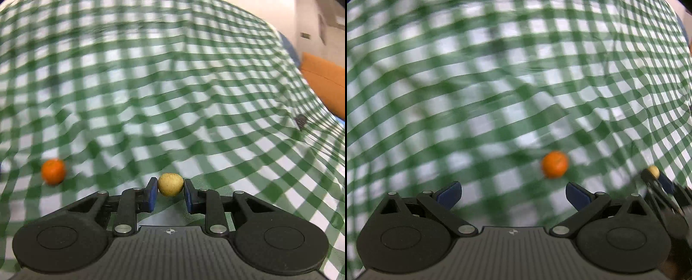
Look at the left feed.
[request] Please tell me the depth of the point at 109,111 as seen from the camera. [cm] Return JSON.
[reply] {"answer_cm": 31.4}
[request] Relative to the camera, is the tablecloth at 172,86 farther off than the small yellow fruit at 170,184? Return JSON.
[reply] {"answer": true}
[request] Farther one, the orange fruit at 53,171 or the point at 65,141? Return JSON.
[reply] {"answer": "point at 65,141"}
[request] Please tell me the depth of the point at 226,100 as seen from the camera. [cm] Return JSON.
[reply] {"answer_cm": 35.2}
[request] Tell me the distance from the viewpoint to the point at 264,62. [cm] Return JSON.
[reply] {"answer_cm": 47.4}
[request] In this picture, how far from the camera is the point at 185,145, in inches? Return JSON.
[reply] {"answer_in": 9.9}
